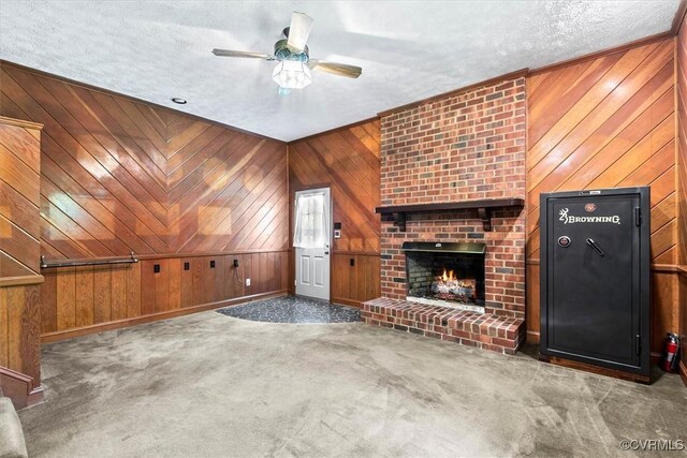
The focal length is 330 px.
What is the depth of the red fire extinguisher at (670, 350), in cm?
266.5
